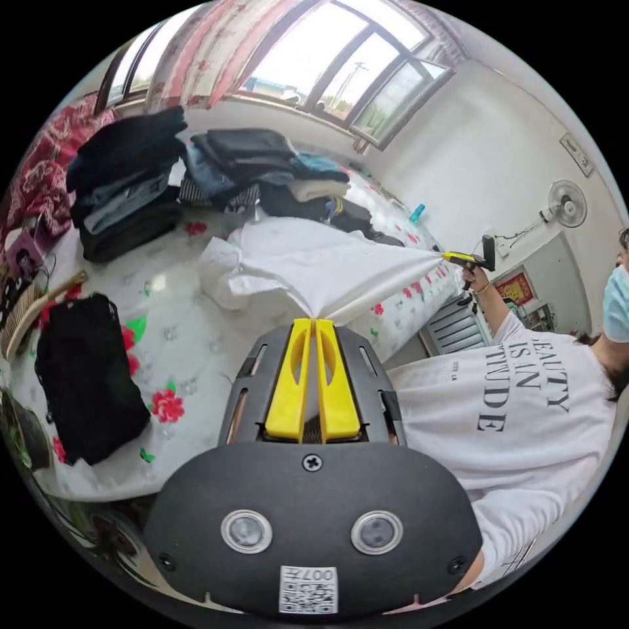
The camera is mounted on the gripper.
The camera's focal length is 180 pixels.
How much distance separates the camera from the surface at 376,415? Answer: 6.5 cm
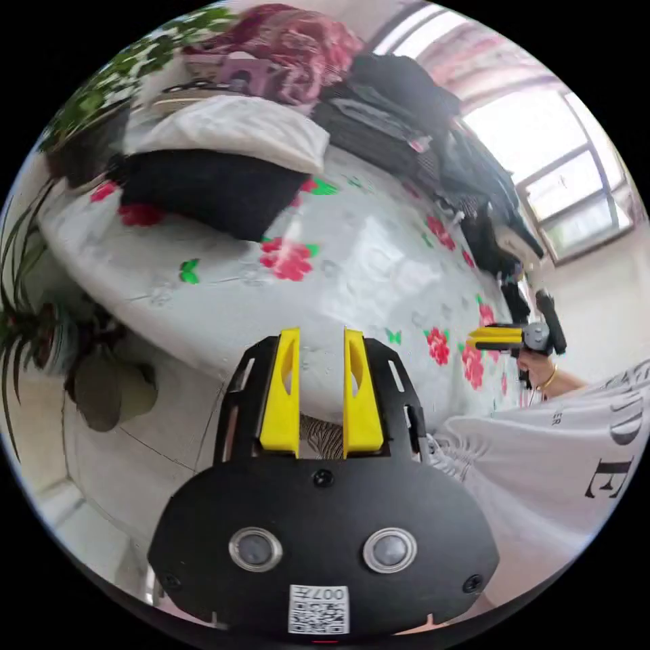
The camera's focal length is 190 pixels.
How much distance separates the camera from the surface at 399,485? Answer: 4.3 cm
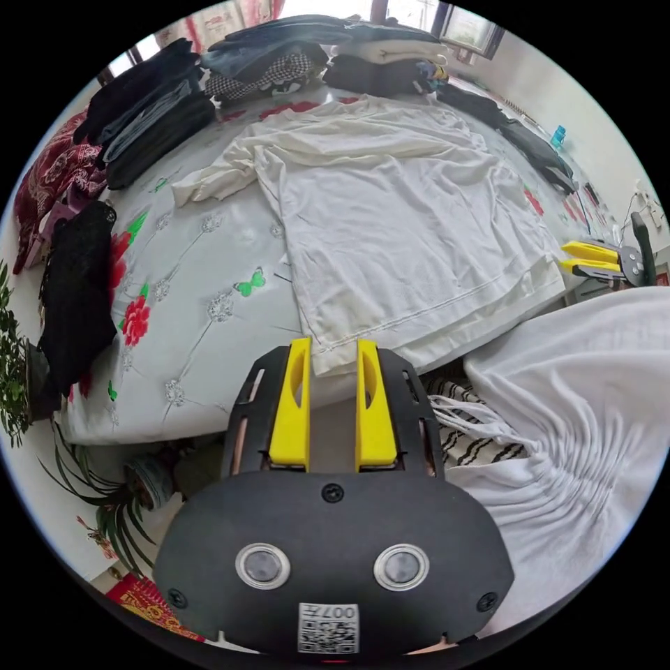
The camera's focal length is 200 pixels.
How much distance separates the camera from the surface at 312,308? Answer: 18.4 cm
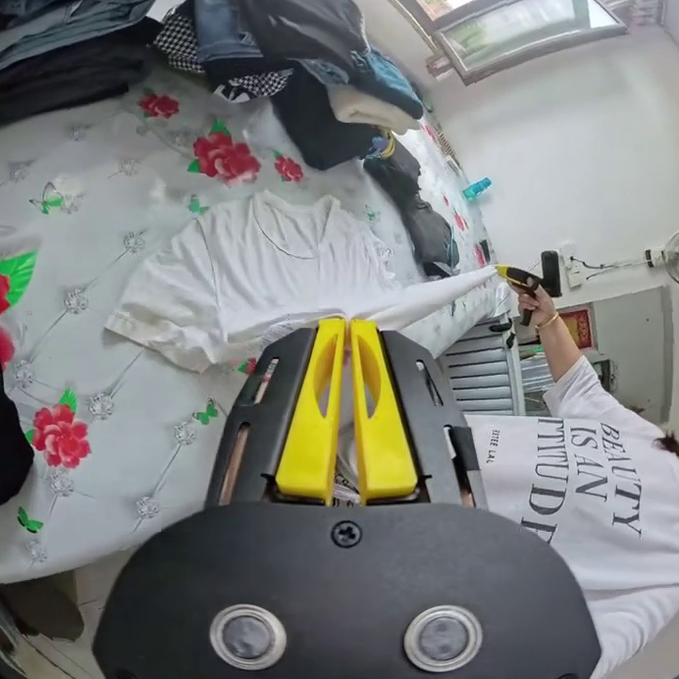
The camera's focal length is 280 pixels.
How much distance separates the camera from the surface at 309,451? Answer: 7.1 cm
